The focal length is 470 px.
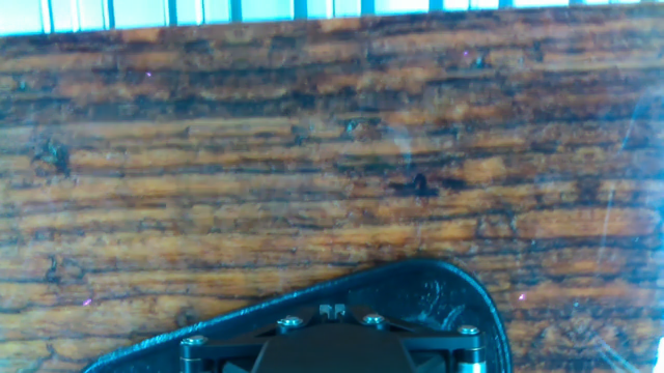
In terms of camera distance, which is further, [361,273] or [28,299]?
[28,299]

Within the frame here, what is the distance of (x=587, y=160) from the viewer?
0.925 feet

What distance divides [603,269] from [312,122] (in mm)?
202

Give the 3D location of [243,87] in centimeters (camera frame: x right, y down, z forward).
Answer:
(-5.7, -6.5, 28.9)

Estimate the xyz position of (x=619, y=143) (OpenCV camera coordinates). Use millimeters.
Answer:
(168, -30, 279)

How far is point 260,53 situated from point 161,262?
0.151 m

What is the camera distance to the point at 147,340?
31.3 centimetres

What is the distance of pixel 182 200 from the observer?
11.95 inches

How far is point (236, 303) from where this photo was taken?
312 millimetres

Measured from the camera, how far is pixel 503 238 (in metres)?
0.293

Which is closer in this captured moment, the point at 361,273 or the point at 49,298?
the point at 361,273

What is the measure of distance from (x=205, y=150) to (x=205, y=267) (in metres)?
0.077

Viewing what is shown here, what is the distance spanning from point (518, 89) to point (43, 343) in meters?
0.357

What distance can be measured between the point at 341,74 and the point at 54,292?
0.243 meters

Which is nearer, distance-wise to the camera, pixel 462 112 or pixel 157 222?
pixel 462 112

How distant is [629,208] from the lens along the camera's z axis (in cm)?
28.5

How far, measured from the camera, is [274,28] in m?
0.282

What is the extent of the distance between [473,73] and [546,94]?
0.146ft

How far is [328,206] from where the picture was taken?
0.298m

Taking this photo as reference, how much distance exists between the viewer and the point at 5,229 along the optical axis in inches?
12.40

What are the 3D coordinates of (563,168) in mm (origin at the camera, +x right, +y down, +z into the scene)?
(137, -15, 284)
